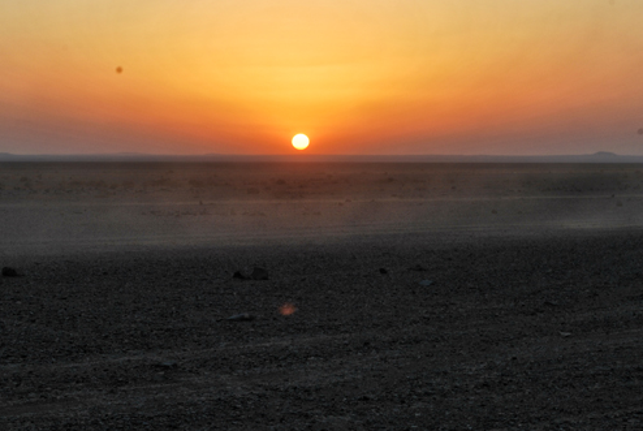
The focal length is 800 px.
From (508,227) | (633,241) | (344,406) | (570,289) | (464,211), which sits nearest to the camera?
(344,406)

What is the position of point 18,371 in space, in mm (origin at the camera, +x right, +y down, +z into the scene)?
(-2974, 1536, 7737)

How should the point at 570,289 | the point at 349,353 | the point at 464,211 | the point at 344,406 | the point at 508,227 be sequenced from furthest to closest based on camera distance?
the point at 464,211, the point at 508,227, the point at 570,289, the point at 349,353, the point at 344,406

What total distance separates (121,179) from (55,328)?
6812 cm

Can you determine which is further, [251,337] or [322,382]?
[251,337]

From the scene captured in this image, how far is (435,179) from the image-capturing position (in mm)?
79986

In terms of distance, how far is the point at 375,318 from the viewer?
1056cm

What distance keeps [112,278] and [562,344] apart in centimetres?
755

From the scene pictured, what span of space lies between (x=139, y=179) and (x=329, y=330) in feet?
223

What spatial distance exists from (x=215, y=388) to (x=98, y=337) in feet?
8.23

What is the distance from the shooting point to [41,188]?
52876 millimetres

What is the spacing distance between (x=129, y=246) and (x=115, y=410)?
38.9ft

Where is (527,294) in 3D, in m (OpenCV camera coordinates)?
(3.19, 1.23, 12.45)

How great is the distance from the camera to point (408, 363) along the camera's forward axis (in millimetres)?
8268

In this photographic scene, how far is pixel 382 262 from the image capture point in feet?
51.9

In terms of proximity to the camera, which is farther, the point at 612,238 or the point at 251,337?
the point at 612,238

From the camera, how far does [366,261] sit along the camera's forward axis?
1597 centimetres

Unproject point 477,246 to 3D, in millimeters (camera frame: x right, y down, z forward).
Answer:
(3573, 718, 18449)

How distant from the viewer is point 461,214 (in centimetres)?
3031

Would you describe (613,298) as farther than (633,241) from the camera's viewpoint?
No

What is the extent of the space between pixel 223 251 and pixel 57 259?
137 inches

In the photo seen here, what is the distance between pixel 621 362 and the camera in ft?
27.4

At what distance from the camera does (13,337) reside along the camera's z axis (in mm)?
9046
